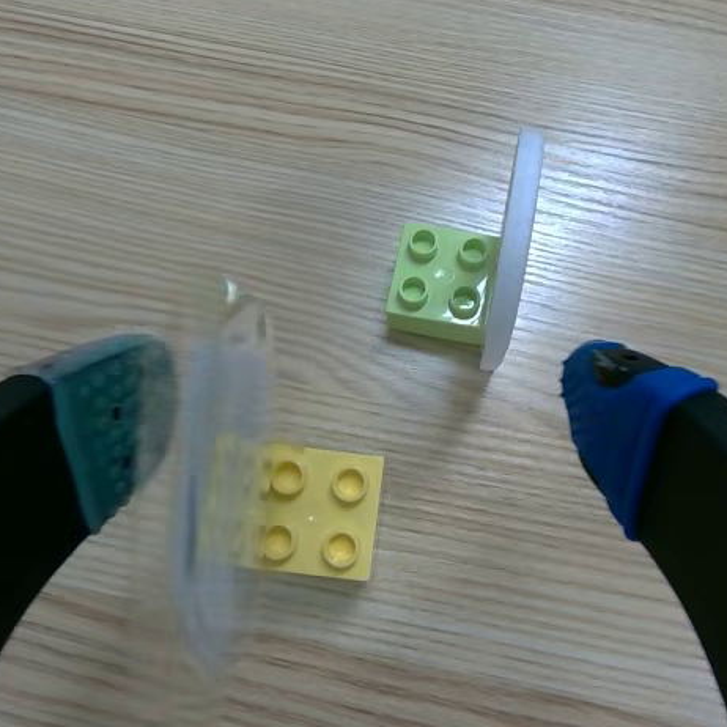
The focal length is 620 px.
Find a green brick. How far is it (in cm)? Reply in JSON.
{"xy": [441, 280], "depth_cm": 19.7}
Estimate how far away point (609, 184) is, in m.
0.232
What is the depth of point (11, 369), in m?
0.207
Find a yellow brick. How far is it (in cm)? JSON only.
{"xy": [309, 512], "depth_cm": 18.6}
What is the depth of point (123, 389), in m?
0.108
